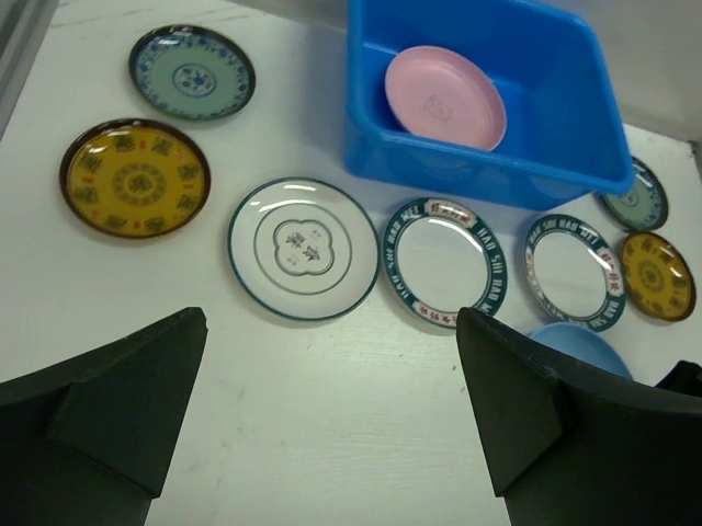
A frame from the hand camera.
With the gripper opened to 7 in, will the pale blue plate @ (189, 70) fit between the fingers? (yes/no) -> Yes.
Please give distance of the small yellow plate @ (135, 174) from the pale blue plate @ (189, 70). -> 6.5 in.
